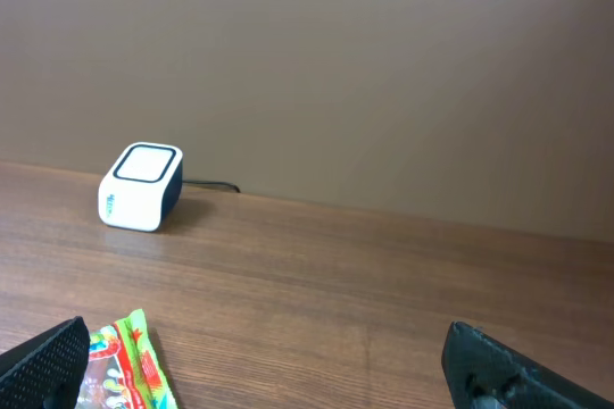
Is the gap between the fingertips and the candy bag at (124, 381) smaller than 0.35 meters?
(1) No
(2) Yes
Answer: 2
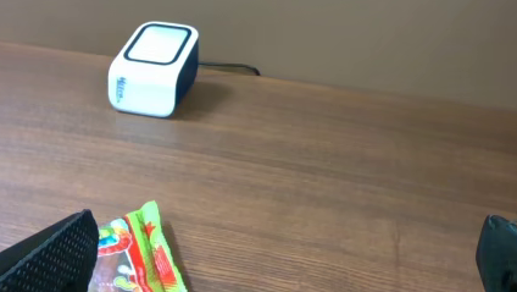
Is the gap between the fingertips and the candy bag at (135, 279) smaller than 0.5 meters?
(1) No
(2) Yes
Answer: 2
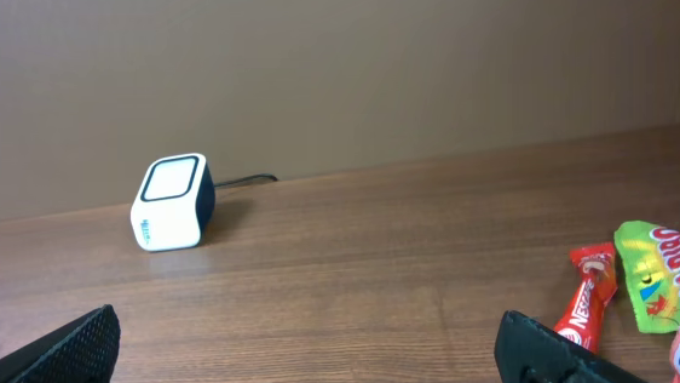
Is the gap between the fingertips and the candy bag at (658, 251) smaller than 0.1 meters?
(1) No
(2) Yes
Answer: 1
